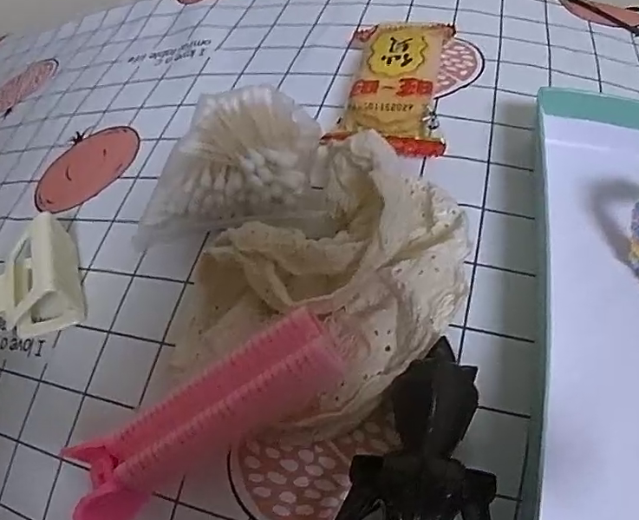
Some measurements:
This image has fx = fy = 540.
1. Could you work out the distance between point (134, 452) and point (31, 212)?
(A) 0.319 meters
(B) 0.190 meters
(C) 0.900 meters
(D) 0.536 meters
(B) 0.190 meters
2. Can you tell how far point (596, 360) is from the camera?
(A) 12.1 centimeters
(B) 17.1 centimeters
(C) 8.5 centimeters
(B) 17.1 centimeters
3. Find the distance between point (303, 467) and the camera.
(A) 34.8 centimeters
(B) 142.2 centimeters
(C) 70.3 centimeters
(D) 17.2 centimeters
(D) 17.2 centimeters
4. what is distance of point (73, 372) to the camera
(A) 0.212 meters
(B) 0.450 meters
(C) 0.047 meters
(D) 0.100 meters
(A) 0.212 meters
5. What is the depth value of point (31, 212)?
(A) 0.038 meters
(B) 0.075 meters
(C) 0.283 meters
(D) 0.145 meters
(C) 0.283 meters
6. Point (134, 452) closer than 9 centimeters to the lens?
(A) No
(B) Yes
(A) No
